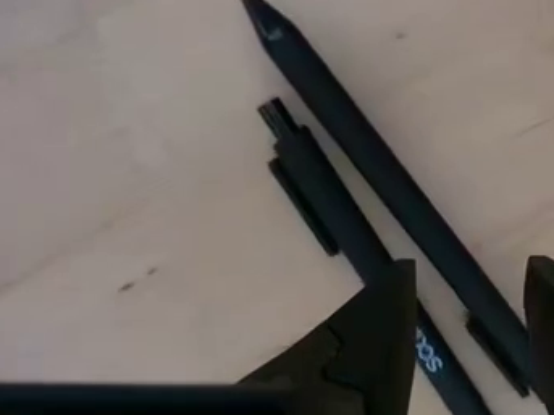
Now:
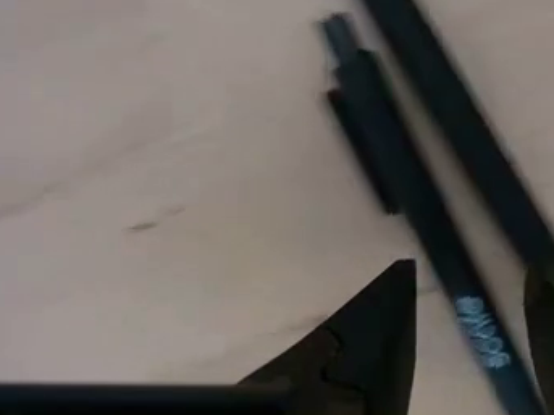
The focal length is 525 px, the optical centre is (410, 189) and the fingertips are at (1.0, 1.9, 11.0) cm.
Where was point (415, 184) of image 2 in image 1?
[354, 227]
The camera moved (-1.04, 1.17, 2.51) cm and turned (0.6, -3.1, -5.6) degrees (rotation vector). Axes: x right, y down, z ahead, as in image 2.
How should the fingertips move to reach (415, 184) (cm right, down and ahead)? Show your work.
Same point in image 1: (354, 227)
Lens distortion: small
Without the rotation = (354, 227) rotated by (-0.6, 3.1, 5.6) degrees = (379, 228)
Disparity in y = 228 - 184 = 44 px
Pixels from centre = 228 - 189 = 39 px
Depth = (focal length * move down - pixels from centre * move ahead) / disparity = (525 * 1.17 - 39 * 2.51) / 44 = (614.25 - 97.89) / 44 = 516.36 / 44 = 11.7 cm
Right of the camera = (x - centre x) * depth / focal length = (415 - 410) * 11.7 / 525 = 0.1 cm
Down from the camera = (y - centre y) * depth / focal length = (184 - 189) * 11.7 / 525 = -0.1 cm
Offset = (right, down, depth) - fingertips = (0.1, -0.1, 11.7) - (1.0, 1.9, 11.0) = (-0.9, -2.0, 0.7) cm
Would the fingertips close on that exact spot? maybe
